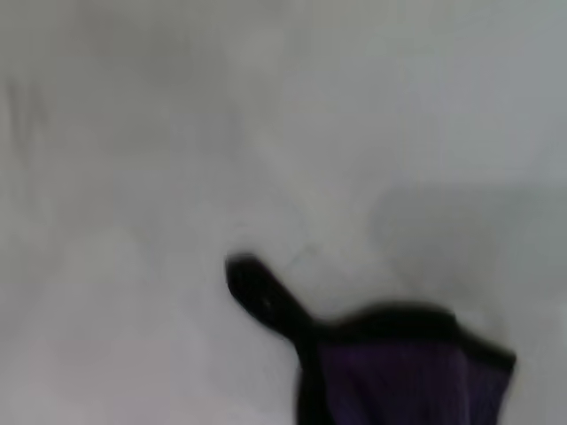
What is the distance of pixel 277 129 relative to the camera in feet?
0.76

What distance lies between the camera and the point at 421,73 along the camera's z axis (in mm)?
235

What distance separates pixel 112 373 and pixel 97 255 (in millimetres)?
53

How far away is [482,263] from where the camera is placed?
236 mm

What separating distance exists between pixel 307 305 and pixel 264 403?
4.9cm

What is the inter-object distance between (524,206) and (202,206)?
0.459 feet

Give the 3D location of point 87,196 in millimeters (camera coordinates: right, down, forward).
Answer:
(-88, -8, 235)

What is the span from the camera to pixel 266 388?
0.789 ft

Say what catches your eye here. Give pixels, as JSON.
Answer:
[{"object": "rag", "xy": [399, 376]}]

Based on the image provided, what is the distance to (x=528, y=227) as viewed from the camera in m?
0.23

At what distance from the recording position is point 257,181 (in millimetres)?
234

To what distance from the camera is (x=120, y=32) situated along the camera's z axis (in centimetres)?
22.8

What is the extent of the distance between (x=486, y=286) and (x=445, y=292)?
0.73 inches

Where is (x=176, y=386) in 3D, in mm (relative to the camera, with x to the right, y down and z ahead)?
(-50, 77, 239)

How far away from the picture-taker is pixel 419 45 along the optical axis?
0.768ft
